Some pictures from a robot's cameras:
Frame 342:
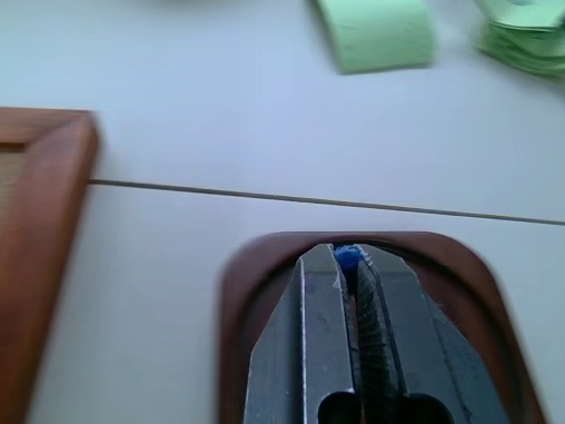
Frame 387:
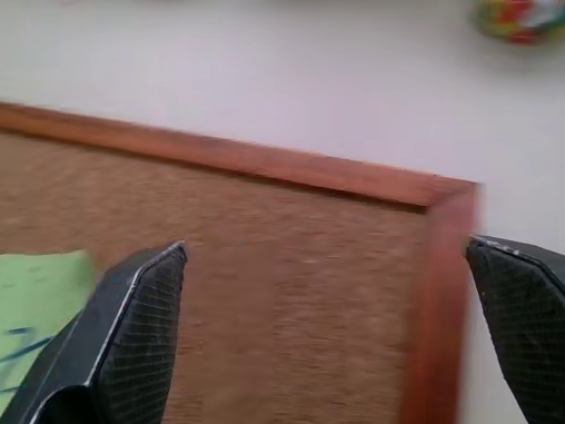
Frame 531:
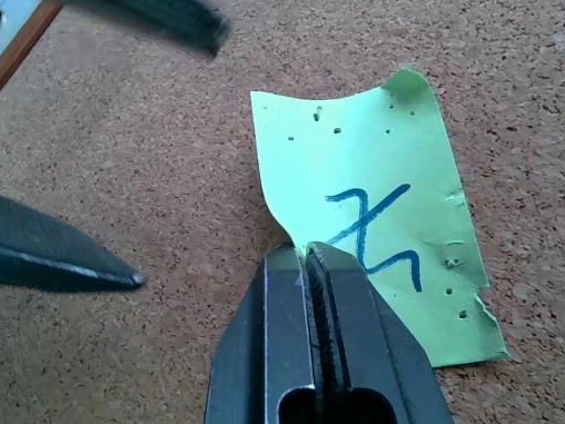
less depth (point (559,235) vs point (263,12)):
point (559,235)
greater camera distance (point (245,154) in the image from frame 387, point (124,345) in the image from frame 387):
point (245,154) in the image from frame 387
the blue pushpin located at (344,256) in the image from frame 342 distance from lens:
9 centimetres
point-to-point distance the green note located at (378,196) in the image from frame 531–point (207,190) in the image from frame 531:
5 centimetres
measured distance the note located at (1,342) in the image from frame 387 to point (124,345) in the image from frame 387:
12 centimetres
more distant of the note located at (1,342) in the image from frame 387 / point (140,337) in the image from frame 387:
the note located at (1,342) in the image from frame 387
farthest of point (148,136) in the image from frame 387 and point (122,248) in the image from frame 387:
point (148,136) in the image from frame 387
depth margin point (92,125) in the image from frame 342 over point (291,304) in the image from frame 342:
11 centimetres
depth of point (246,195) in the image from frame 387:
19 centimetres
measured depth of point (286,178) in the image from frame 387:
19 centimetres
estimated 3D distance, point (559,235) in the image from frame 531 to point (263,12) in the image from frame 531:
12 centimetres
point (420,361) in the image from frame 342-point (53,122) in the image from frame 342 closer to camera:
point (420,361) in the image from frame 342
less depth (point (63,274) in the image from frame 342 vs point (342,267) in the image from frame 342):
point (342,267) in the image from frame 342
